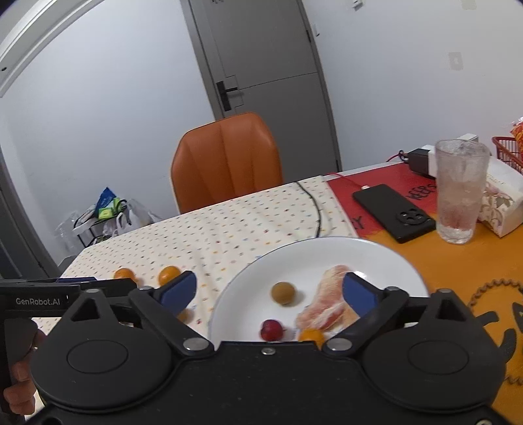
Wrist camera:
[request] How wide is the brown fruit at (x=283, y=293) where the fingers would close on it? Tell me briefly.
[reply] Looks like 0.028m.
[request] I need to know which of the black phone and the white plate is farther from the camera. Tell me briefly.
[reply] That would be the black phone.
[request] How long would a straight line from the brown fruit at (x=283, y=293) to the red fruit at (x=271, y=330) be? Tell me briefly.
[reply] Around 0.051m.
[request] Checking: how far is the peeled pomelo segment from my camera right now? Tell me briefly.
[reply] About 0.223m.
